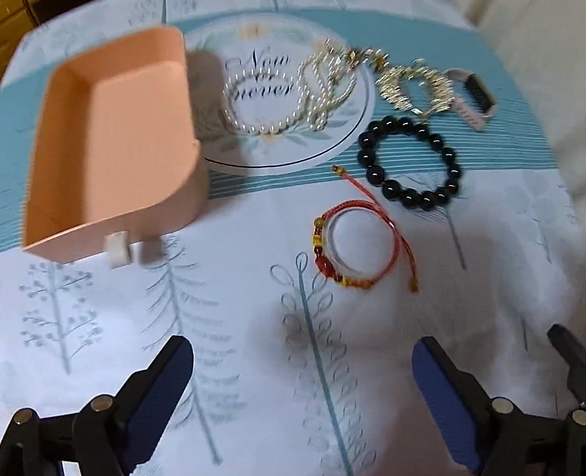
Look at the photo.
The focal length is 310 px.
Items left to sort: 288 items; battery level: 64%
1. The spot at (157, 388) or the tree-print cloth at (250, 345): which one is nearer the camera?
spot at (157, 388)
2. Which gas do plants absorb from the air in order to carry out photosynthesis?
Plants absorb carbon dioxide from the air for photosynthesis.
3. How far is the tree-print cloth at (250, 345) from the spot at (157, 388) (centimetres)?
11.3
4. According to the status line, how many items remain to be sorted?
288 items
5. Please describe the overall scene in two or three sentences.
Several pieces of jewellery and an empty peach-coloured container rest on a pale cloth printed with plant-like patterns and a blue-green area. A red cord bracelet lies near the centre, with a black beaded one close by. Dark gripper fingers extend into view from the lower edge.
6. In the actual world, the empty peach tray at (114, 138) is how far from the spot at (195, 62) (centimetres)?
10.2
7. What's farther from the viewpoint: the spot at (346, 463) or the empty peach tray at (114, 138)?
empty peach tray at (114, 138)
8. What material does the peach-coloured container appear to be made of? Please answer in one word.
Plastic
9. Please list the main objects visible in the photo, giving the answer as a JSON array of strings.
["peach tray", "red cord bracelet", "black bead bracelet", "pale beaded jewellery", "watch-like item with a pink strap", "printed cloth", "black gripper fingers"]
